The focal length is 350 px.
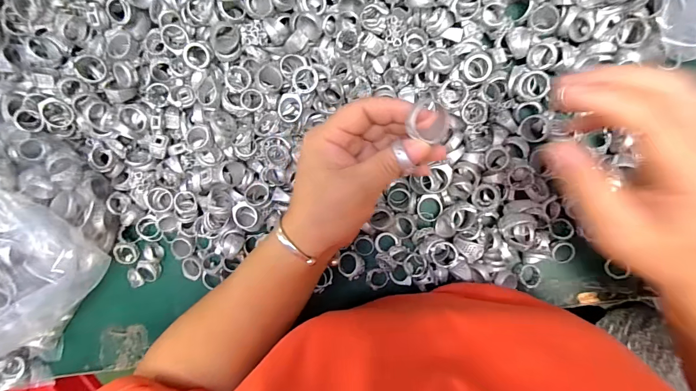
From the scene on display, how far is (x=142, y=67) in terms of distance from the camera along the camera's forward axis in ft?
1.128

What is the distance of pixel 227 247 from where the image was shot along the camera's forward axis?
35.0cm

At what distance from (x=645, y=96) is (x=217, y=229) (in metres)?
0.342

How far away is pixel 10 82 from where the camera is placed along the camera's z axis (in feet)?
1.129

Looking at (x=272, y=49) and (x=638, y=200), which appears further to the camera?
(x=272, y=49)

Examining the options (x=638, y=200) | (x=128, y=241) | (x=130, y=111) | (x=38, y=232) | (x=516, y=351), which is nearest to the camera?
(x=638, y=200)

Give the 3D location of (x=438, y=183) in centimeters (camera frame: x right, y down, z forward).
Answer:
(8.5, -1.2, 33.3)

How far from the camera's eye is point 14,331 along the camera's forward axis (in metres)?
0.312

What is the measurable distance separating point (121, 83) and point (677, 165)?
0.418 m

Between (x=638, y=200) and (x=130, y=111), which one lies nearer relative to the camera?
(x=638, y=200)

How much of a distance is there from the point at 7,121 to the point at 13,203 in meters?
0.100

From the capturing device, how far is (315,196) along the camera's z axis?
0.736 feet

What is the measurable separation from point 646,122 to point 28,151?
1.553ft

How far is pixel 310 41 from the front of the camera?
13.51 inches

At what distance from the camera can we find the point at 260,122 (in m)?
0.335

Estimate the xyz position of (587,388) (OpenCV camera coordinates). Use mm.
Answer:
(124, 100, 182)

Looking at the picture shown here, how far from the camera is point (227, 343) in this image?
0.820ft

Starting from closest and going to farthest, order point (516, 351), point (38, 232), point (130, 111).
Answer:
1. point (516, 351)
2. point (38, 232)
3. point (130, 111)

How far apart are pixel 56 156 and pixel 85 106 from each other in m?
0.058

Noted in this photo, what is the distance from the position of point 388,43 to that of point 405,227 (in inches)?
7.06

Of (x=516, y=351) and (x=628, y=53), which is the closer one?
(x=516, y=351)

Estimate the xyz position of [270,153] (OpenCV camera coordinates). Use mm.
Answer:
(-75, -41, 340)

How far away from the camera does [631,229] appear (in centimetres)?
18.3
